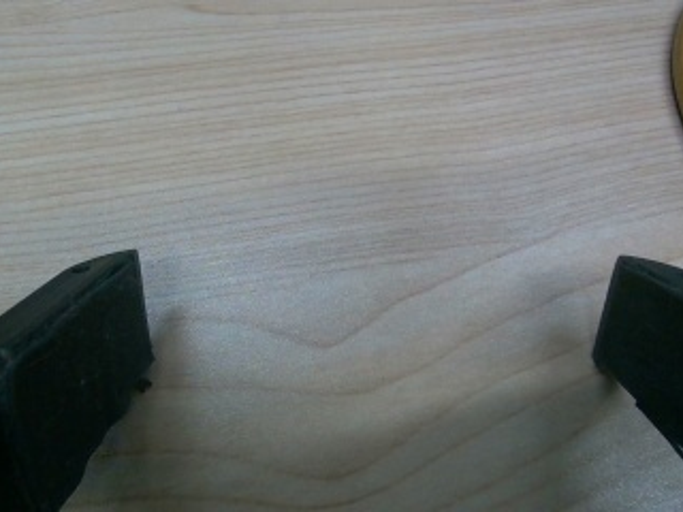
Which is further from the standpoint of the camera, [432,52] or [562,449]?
[432,52]

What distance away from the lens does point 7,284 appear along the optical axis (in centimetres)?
10.7

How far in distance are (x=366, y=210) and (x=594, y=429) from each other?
70mm

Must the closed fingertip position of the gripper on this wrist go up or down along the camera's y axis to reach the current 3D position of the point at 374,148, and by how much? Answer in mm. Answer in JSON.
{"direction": "up", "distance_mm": 37}

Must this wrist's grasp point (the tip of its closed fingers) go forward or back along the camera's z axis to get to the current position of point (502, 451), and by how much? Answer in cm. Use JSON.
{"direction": "back", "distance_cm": 1.7}

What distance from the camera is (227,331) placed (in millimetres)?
104

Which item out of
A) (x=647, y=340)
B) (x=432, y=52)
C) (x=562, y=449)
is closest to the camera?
(x=647, y=340)

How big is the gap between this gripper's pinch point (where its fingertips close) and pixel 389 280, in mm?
6

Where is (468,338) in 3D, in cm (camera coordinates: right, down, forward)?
(2.9, 1.9, 10.5)

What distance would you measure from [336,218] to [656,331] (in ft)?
0.233

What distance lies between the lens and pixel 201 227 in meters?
0.115

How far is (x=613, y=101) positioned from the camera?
0.134 meters

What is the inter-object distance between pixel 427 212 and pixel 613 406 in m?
0.060

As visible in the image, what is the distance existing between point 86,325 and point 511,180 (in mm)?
103

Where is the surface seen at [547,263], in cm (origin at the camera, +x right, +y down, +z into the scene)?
(5.0, 0.2, 11.3)

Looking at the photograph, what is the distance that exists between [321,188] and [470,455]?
0.071 m

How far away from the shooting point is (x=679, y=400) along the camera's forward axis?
0.065 m

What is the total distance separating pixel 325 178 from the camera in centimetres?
12.1

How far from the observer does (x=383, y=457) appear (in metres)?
0.095

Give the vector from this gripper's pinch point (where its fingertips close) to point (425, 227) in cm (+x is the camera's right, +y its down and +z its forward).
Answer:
(1.5, -1.5, 0.3)

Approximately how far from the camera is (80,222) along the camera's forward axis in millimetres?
114

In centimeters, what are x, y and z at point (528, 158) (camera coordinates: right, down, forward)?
(5.0, -2.6, 12.4)

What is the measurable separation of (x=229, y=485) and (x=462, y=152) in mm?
98

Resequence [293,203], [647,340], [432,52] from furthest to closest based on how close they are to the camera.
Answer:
[432,52] → [293,203] → [647,340]

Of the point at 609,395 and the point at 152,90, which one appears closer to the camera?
the point at 609,395

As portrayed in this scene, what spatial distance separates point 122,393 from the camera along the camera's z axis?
0.078m
